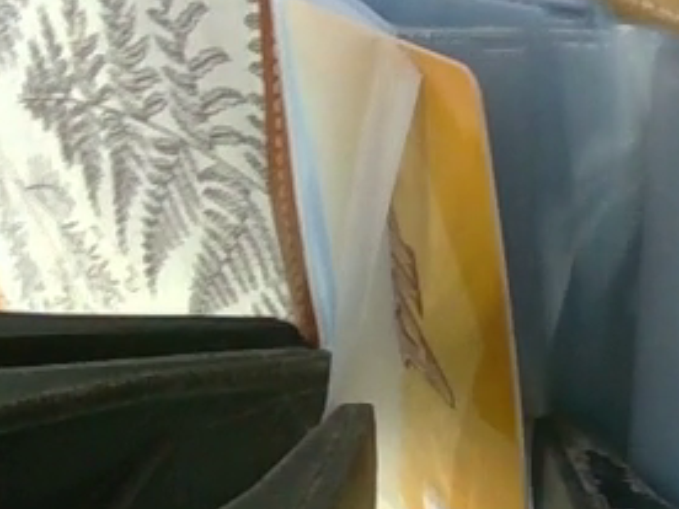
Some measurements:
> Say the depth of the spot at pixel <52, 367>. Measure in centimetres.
15.1 cm
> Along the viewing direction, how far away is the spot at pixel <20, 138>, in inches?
11.2 in
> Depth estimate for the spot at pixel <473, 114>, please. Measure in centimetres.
11.9 cm
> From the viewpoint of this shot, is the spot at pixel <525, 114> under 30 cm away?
Yes
